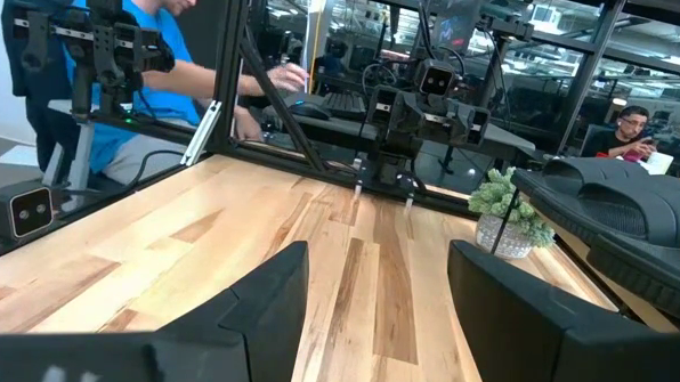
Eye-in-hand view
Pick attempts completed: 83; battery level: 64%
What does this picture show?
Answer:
A gripper reaches over a wooden table with a small potted plant on it, with robot equipment and people in the background.
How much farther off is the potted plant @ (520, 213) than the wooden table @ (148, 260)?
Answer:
I'd say 15.4 centimetres.
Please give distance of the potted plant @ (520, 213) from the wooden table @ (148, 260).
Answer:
Just about 49.9 centimetres.
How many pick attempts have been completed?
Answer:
83 pick attempts
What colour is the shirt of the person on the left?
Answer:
The shirt is blue.
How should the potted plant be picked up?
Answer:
Gently, by its pot
